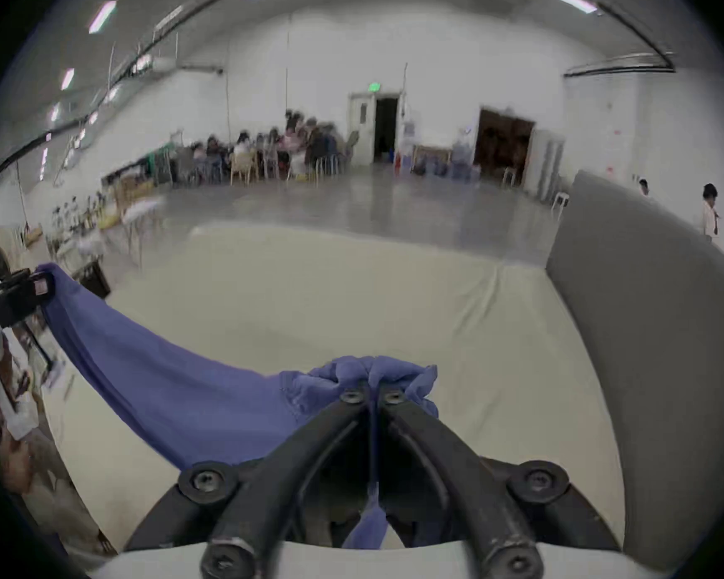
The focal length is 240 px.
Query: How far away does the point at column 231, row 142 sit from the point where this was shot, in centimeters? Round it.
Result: About 641 centimeters
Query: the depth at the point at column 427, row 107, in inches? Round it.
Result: About 189 inches
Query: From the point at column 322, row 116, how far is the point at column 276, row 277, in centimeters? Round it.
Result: About 682 centimeters
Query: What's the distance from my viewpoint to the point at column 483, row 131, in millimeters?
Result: About 4990 millimeters
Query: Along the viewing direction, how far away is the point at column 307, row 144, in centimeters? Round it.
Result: About 393 centimeters
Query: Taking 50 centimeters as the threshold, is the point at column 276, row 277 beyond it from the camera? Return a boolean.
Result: True
